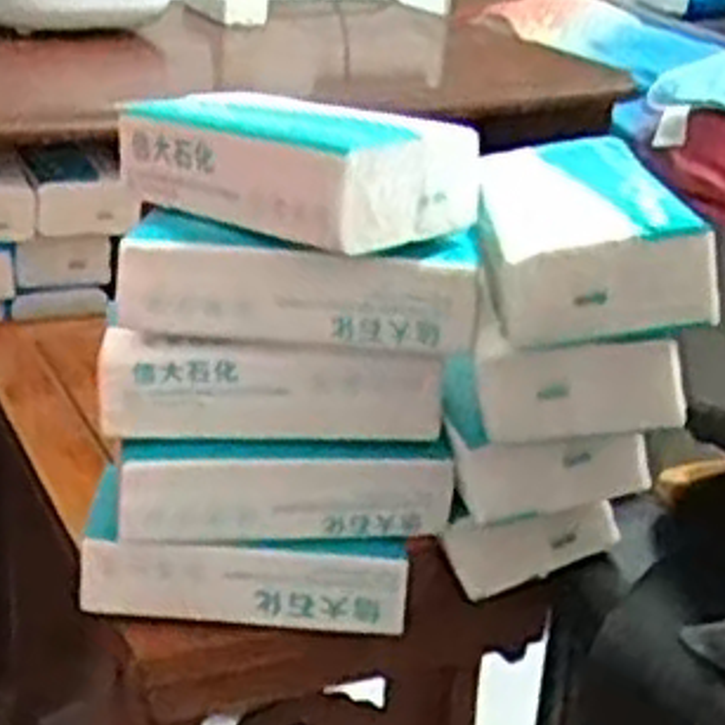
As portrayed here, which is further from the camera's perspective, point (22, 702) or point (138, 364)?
point (22, 702)

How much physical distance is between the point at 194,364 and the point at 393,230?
0.124 m

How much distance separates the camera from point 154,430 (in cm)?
67.1

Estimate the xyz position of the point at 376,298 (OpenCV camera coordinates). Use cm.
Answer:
(0.7, -3.1, 64.1)

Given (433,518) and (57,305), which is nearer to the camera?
(433,518)

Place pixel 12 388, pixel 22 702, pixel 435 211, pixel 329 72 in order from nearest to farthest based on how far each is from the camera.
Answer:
pixel 435 211 → pixel 12 388 → pixel 22 702 → pixel 329 72

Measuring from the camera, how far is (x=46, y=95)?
133.8cm

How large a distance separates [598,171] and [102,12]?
2.460 feet

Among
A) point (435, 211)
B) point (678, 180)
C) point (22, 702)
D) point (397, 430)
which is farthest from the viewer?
point (678, 180)

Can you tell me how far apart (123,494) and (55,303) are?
0.462 meters

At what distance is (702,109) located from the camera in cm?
141.1

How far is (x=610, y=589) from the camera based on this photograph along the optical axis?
759 mm

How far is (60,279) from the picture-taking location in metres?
1.132

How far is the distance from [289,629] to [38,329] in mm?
462

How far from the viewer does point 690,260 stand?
592mm

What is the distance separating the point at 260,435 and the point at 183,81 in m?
0.796

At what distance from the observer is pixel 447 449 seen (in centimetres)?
69.8

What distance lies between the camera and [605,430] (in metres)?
0.652

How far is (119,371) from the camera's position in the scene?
2.161ft

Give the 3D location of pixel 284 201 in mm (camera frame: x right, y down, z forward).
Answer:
(-35, -73, 601)

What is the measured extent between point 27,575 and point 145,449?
545 millimetres

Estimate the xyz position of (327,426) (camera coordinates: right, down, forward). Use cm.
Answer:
(-1.8, 3.3, 68.7)
